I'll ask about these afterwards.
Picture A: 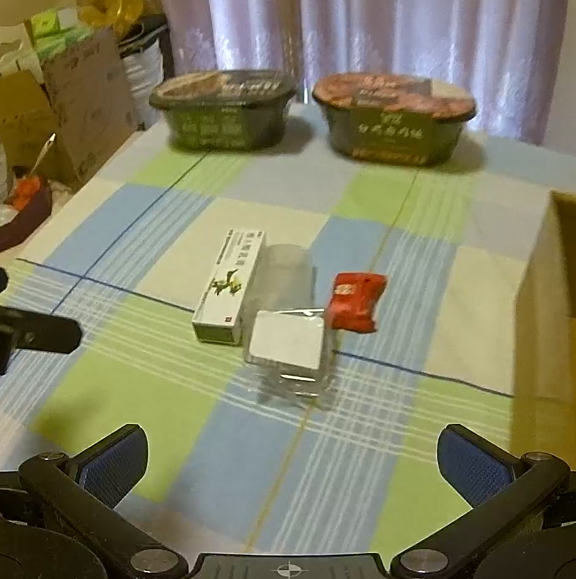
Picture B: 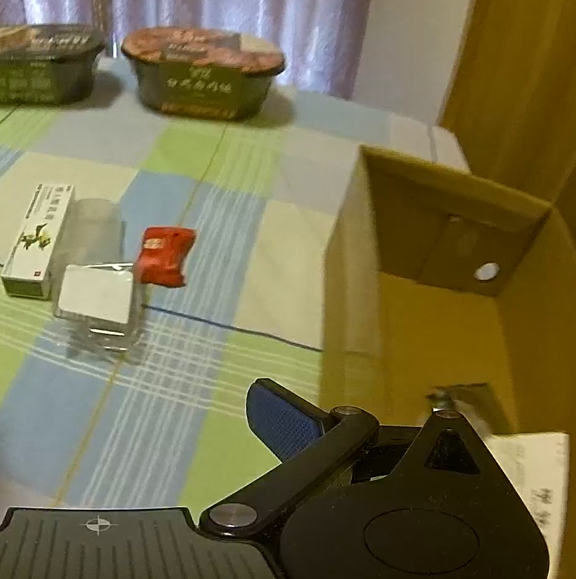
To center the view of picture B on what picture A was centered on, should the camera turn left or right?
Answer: Left
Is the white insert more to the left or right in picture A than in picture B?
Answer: Right
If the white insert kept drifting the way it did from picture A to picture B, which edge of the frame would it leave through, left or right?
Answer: Left
